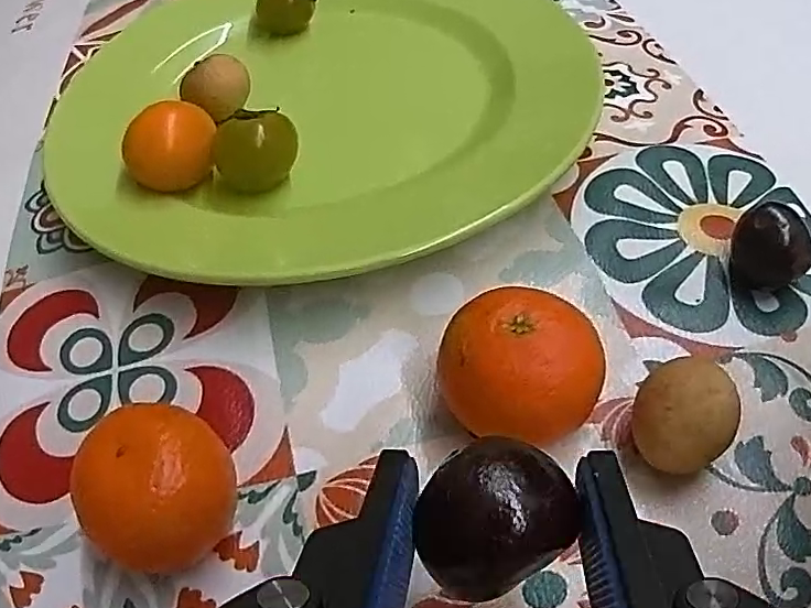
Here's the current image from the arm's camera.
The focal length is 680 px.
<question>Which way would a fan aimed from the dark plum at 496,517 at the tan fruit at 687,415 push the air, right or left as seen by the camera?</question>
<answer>right</answer>
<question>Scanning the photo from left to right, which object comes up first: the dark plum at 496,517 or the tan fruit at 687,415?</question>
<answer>the dark plum</answer>
